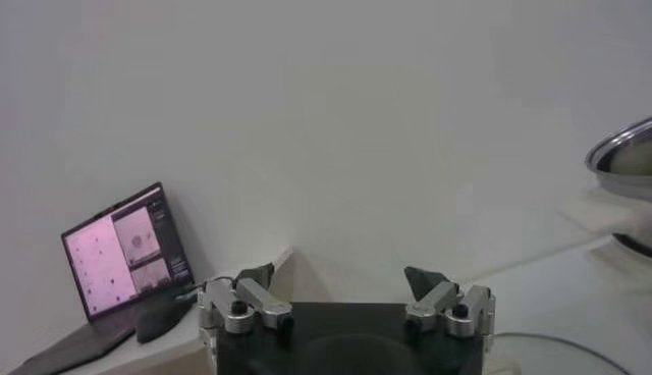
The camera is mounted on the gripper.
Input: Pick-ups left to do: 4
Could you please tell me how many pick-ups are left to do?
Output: 4 pick-ups
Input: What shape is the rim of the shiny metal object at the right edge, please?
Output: Rounded
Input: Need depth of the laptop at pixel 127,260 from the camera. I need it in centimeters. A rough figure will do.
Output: 83 centimetres
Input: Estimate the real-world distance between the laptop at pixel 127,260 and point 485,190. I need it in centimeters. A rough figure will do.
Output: 84 centimetres
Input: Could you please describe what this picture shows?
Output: A two-fingered robot gripper is seen at the bottom of the view in front of a plain pale wall, with an open laptop on the left and a shiny metal bowl-like object on the right.
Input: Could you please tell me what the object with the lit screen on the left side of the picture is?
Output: An open laptop
